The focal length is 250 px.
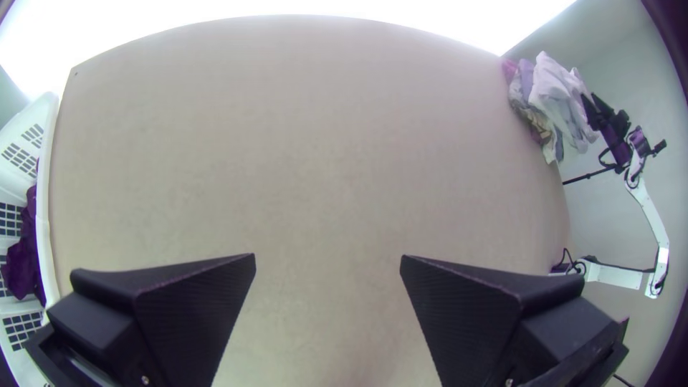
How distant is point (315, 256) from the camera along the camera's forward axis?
0.271m

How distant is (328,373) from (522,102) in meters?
0.728

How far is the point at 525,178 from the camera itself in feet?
1.454

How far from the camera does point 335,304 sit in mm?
266

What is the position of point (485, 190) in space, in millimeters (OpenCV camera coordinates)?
(287, -15, 381)

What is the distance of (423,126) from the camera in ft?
1.186

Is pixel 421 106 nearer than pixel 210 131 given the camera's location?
No

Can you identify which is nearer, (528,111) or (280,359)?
(280,359)

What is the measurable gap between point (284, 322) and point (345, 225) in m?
0.132

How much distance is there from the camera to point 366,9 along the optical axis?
1.321 feet

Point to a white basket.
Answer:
(44, 215)

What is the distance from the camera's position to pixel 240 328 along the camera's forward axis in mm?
230

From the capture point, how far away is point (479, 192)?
0.373m

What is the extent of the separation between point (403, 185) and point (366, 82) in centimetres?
16.9

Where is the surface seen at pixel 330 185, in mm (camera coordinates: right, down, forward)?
(4, -15, 294)

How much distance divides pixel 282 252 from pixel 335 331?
0.113 metres

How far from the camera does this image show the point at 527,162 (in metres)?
0.462

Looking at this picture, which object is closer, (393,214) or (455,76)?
(393,214)
